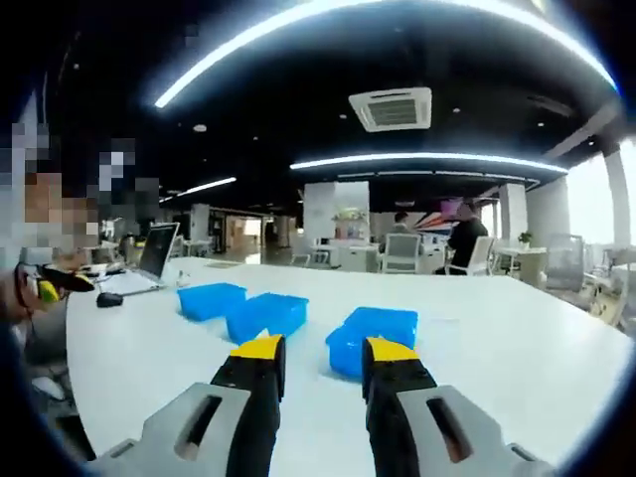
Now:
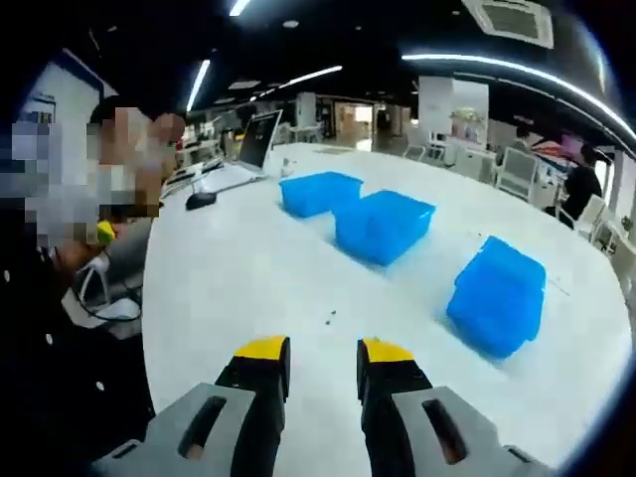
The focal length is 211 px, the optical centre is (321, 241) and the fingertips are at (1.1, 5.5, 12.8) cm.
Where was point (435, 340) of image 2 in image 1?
[326, 388]
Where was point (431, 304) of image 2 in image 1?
[317, 366]
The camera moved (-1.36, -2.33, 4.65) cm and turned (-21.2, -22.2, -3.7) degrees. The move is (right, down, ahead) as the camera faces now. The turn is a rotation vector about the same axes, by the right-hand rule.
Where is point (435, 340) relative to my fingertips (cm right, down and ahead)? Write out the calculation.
Match in image 1: (326, 388)
Lens distortion: too large to triangulate
Depth ≈ 21.1 cm
Right of the camera ≈ 14.0 cm
Down from the camera ≈ 12.2 cm
Offset = (right, down, depth) − fingertips = (14.0, 12.2, 21.1) − (1.1, 5.5, 12.8) = (12.9, 6.7, 8.3) cm
Between the fingers? no
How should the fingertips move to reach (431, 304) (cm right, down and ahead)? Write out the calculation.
Match in image 1: (317, 366)
Lens distortion: too large to triangulate
Depth ≈ 27.0 cm
Right of the camera ≈ 16.2 cm
Down from the camera ≈ 9.3 cm
Offset = (right, down, depth) − fingertips = (16.2, 9.3, 27.0) − (1.1, 5.5, 12.8) = (15.1, 3.8, 14.2) cm
Between the fingers? no
